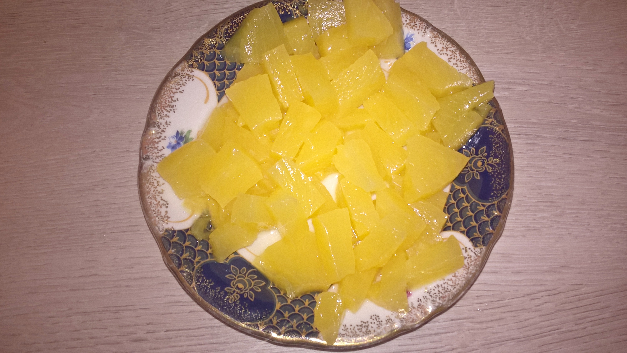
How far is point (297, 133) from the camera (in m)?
0.256
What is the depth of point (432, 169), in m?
0.249
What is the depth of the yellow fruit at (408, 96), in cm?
26.6
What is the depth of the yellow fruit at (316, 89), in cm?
27.0
